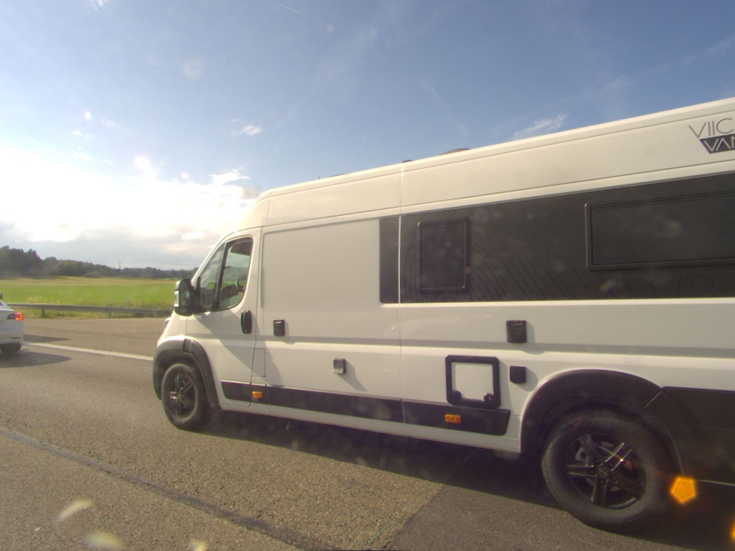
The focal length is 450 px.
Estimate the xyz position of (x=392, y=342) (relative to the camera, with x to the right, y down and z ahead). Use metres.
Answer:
(0.19, 0.50, 3.48)

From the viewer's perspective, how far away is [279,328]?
4072mm

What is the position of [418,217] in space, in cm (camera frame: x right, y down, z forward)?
(39, -43, 345)

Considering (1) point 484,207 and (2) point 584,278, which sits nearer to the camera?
(2) point 584,278

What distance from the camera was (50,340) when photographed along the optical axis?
42.5ft

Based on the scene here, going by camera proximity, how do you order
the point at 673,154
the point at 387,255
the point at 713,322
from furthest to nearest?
1. the point at 387,255
2. the point at 673,154
3. the point at 713,322

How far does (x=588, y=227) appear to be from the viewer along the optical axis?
2827 millimetres

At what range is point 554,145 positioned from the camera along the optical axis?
3.04 metres

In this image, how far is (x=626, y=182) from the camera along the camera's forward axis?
2782 millimetres

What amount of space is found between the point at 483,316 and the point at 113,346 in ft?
37.2

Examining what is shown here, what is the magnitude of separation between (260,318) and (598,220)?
9.46 feet

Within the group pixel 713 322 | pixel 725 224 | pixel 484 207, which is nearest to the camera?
pixel 713 322

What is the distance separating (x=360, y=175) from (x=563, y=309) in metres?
2.15

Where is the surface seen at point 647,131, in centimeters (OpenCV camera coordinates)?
(169, -84, 276)

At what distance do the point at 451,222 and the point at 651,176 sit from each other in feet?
4.10

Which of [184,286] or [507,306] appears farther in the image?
[184,286]

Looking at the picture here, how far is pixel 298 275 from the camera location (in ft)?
14.4

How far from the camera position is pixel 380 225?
143 inches

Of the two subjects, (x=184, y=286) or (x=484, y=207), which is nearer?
(x=484, y=207)

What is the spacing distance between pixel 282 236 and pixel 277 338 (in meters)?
0.90

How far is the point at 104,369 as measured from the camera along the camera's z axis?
837 centimetres

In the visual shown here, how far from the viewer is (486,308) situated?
3.12 metres

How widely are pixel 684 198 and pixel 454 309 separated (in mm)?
1493
